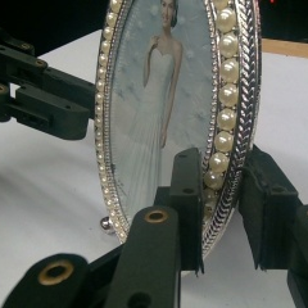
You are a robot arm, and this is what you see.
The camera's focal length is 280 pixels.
Identify whichever of the surface at (48, 199) and the pearls at (223, 116) lies farther from the camera. The surface at (48, 199)
What distance separates the surface at (231, 39) from the camera, in inches? 3.2 in
Is the surface at (226, 90) nearer to the camera than the surface at (123, 177), or the other way round? The surface at (226, 90)
Can you see whether the surface at (72, 244) or the surface at (157, 181) is farther from the camera? The surface at (72, 244)
How far into the scene is the surface at (215, 276), counting from the camera, in inches? 6.4 in
Give the 3D distance separating the surface at (123, 177) and the pearls at (223, 116). I need it in inches. 3.7 in
